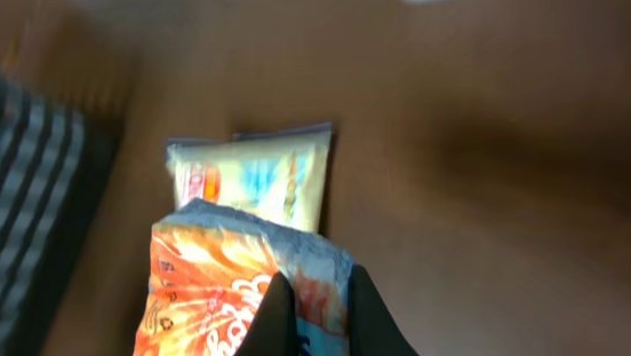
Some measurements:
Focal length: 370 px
Query: In terms of distance from the camera, does pixel (461, 346) exceed pixel (142, 211)?
Result: No.
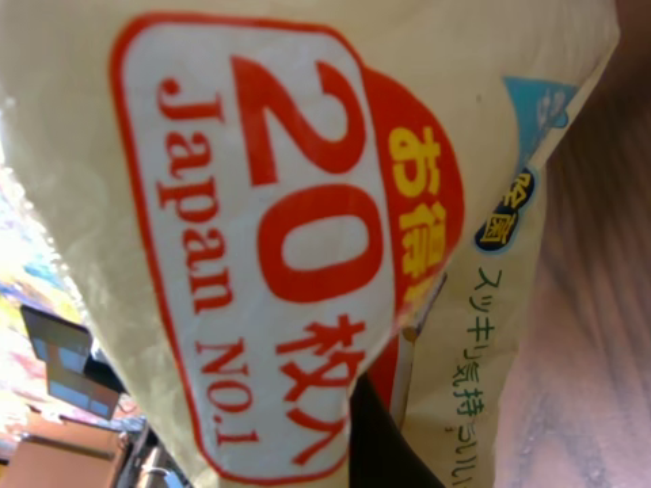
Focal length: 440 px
Query: In terms of distance from the camera, does pixel (558, 147) exceed pixel (239, 445)?
Result: Yes.
